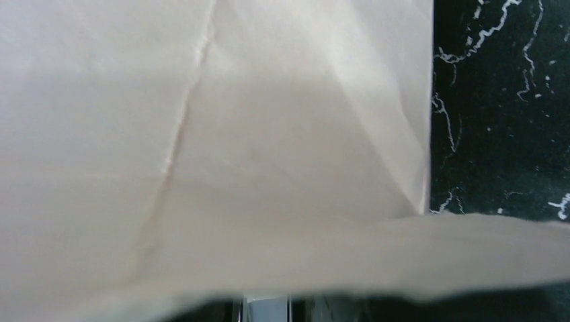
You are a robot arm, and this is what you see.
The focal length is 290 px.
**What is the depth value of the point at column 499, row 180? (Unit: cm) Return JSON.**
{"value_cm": 17.8}

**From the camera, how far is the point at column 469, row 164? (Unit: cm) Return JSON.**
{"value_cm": 19.1}

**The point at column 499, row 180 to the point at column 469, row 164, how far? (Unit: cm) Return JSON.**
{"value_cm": 2.0}

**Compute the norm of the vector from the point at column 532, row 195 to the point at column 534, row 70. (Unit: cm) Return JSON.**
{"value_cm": 7.0}

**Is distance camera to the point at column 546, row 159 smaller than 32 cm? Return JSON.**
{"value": true}

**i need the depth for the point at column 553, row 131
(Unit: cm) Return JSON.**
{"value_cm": 15.1}

